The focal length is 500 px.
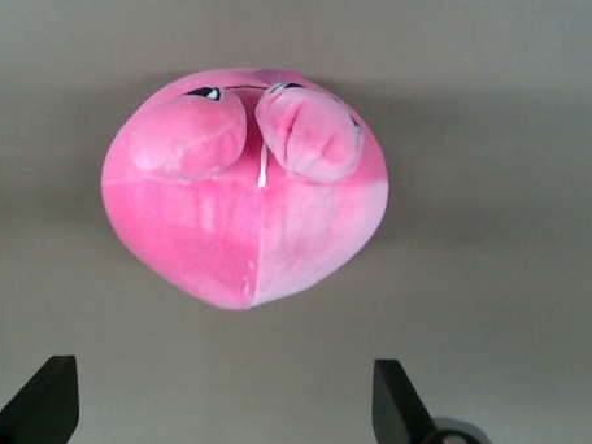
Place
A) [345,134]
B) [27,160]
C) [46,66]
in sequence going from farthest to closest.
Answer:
[27,160] → [46,66] → [345,134]

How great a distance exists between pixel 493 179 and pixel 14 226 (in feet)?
1.325

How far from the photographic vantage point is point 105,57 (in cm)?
36.1

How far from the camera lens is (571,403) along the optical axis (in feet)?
1.738

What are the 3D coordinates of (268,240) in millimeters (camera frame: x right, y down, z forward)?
(-15, 10, 273)

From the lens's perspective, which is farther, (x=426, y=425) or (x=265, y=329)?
(x=265, y=329)

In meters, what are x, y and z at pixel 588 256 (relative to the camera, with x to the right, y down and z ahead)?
(0.259, 0.030, 0.463)

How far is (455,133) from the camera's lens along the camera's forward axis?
407 mm

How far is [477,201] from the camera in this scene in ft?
1.420

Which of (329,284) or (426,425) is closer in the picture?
(426,425)

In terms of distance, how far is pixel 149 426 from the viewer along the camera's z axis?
50.6 cm

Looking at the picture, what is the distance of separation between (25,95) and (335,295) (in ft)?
1.006

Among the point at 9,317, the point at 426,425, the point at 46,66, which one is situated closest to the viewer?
the point at 426,425

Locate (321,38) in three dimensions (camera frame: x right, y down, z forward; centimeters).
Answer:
(1.9, -13.7, 36.9)

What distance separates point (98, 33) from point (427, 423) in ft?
1.138

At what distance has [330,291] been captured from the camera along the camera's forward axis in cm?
45.7

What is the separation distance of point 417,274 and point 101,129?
11.63 inches

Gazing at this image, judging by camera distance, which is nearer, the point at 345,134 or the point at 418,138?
the point at 345,134

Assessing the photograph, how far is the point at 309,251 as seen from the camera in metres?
0.299

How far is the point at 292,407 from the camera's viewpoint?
0.508 meters

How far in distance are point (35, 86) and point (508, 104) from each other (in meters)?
0.368

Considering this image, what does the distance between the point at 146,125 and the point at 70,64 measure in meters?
0.191

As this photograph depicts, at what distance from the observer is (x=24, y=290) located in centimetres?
43.4
